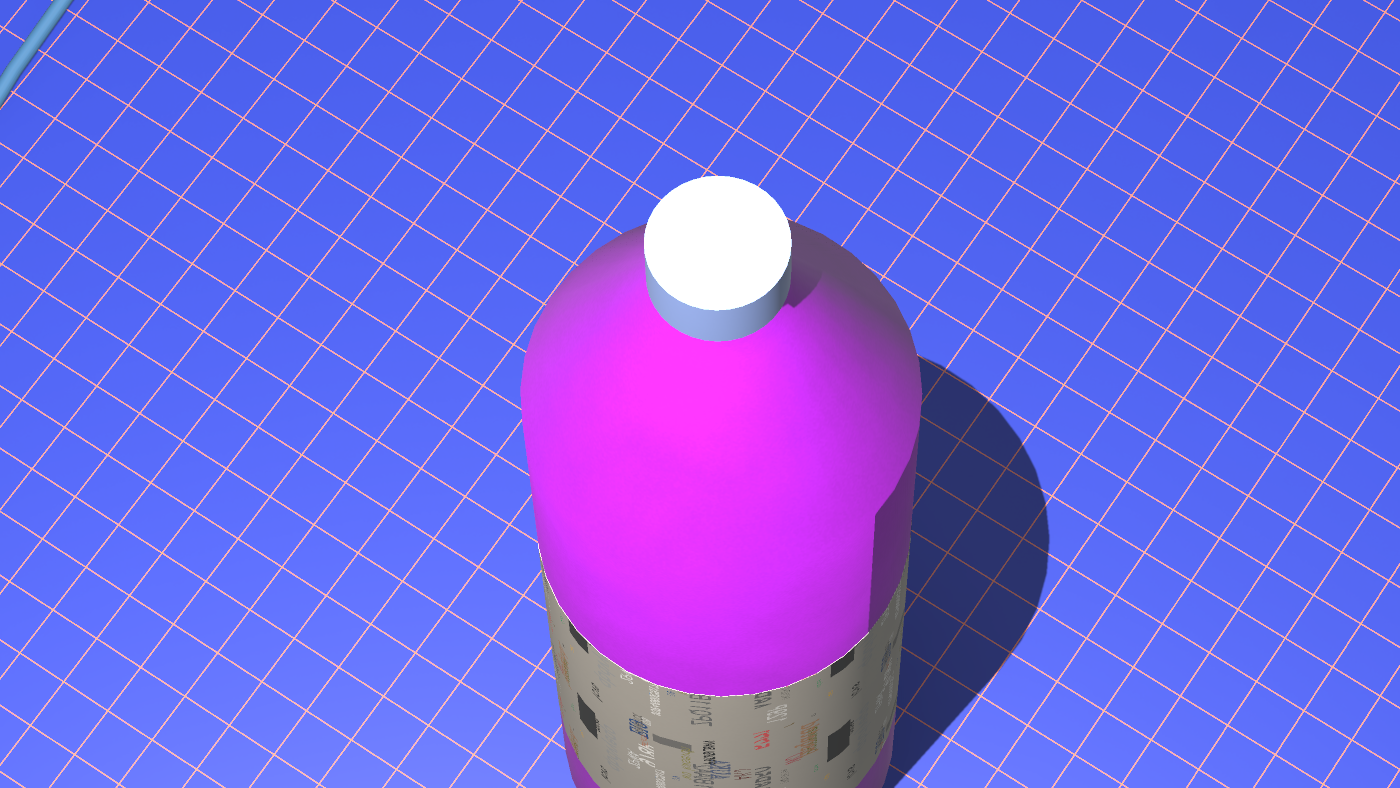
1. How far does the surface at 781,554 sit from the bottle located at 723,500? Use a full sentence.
distance from the bottle located at 723,500 to the surface at 781,554 is roughly 21 mm
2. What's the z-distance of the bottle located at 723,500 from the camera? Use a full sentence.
Measured from the camera, the bottle located at 723,500 is 957 mm away.
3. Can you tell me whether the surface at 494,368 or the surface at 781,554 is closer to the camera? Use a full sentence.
From the camera's viewpoint, the closer of the surface at 494,368 and the surface at 781,554 is the surface at 781,554.
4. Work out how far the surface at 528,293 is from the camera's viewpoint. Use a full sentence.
The surface at 528,293 has a depth from the camera of 1252 mm.
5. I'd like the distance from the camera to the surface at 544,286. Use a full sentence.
The surface at 544,286 has a depth from the camera of 1253 mm.
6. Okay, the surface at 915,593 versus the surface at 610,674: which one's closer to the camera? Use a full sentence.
Depth-wise, of the surface at 915,593 and the surface at 610,674, the nearer is the surface at 610,674.
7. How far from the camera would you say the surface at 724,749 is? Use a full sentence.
Along the camera's viewing axis, the surface at 724,749 is 1079 mm out.
